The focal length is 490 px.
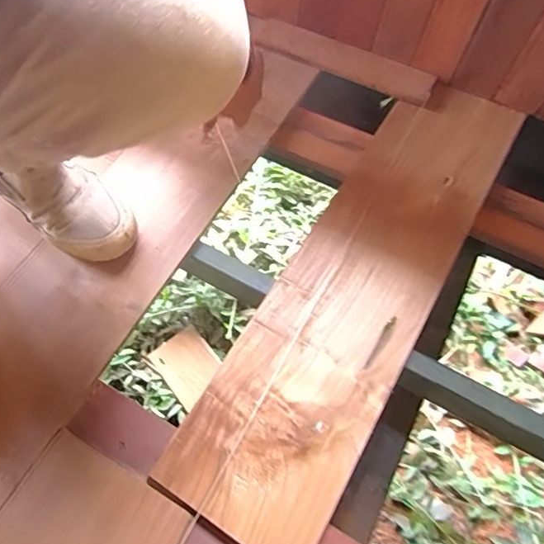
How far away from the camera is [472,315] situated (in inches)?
71.03

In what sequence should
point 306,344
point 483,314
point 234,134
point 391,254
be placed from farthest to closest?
point 483,314 → point 234,134 → point 391,254 → point 306,344

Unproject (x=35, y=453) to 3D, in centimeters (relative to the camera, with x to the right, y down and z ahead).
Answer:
(-24.8, 19.1, 49.8)

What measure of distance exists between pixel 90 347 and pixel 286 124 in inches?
17.23

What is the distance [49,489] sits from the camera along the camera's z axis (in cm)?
48.2

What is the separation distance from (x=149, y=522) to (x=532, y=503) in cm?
136.2

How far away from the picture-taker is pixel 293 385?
553 mm

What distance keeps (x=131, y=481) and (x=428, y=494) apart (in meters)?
1.211

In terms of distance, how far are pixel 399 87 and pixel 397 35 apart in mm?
79

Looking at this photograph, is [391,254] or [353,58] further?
[353,58]

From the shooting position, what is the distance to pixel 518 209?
722 mm

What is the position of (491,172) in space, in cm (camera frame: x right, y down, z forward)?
(31.3, -14.3, 72.3)

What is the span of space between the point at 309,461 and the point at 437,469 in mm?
1131

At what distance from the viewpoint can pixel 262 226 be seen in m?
1.636

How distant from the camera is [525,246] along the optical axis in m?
0.688

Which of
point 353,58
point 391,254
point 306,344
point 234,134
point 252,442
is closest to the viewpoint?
point 252,442

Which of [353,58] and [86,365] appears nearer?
[86,365]

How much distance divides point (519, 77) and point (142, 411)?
72.3 cm

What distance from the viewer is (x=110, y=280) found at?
595 mm

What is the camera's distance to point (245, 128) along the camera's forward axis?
729 mm

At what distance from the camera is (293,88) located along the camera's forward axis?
2.718 ft

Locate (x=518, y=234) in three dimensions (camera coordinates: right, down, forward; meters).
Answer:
(0.334, -0.052, 0.693)
